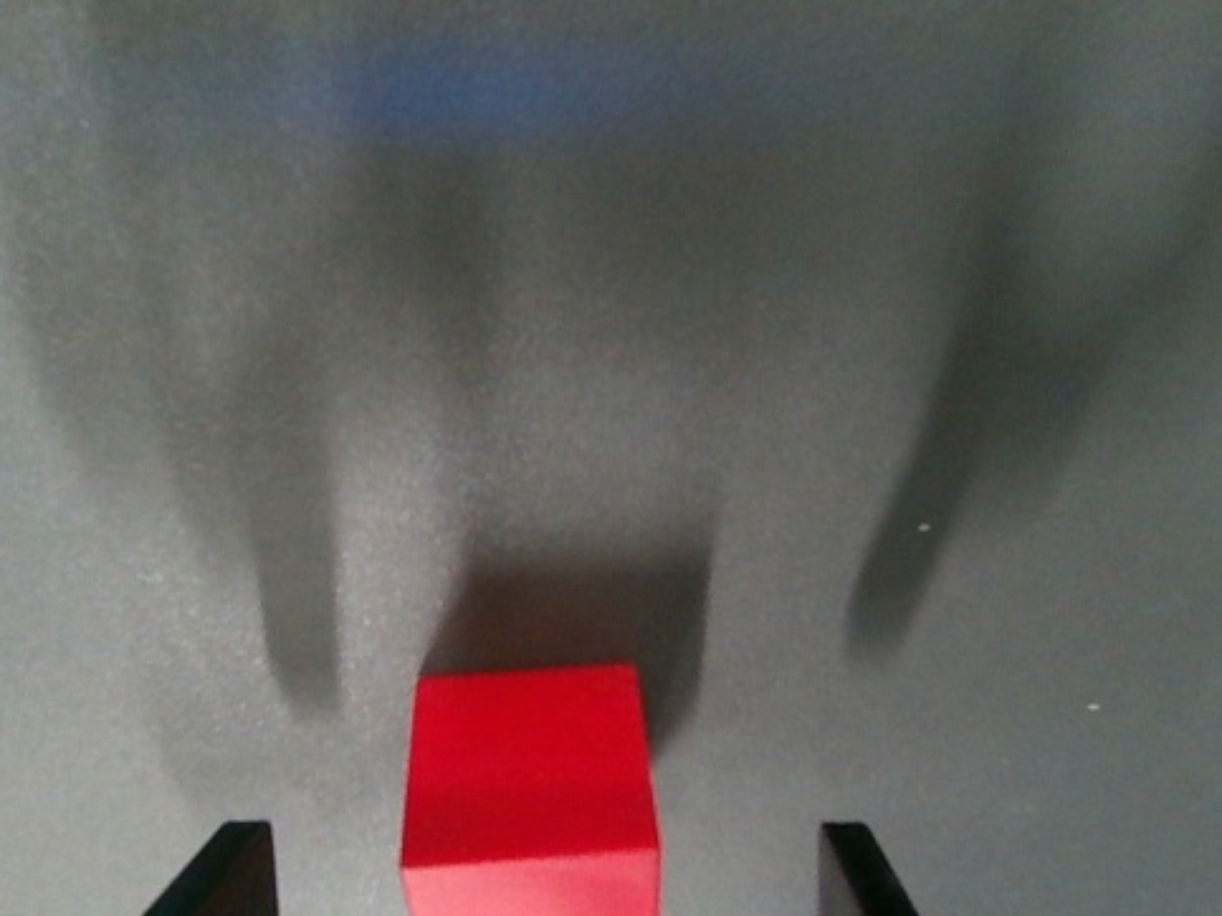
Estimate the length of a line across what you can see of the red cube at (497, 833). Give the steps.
Actual span ≈ 3.5 cm
Endpoints: (403, 840), (655, 823)
Apparent span = √((655 − 403)² + (840 − 823)²) = 253 px
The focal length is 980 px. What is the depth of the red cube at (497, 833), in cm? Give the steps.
Distance = focal length × actual span ÷ apparent span = 980 × 3.5 ÷ 253 = 13.6 cm
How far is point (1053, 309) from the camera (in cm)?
13.1
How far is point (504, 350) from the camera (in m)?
0.130
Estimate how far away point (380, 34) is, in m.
0.107
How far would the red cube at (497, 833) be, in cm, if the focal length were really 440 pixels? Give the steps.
Distance = focal length × actual span ÷ apparent span = 440 × 3.5 ÷ 253 = 6.1 cm
